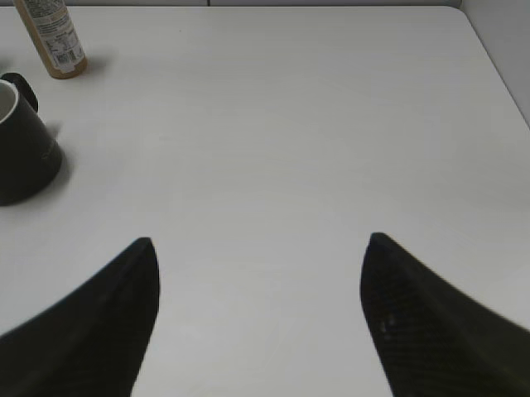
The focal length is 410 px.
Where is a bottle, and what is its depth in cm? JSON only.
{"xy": [46, 20], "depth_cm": 46.4}
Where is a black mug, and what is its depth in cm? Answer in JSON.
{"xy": [30, 153], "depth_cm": 37.5}
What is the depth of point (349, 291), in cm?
33.8
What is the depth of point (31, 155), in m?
0.378
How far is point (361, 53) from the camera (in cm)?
54.6
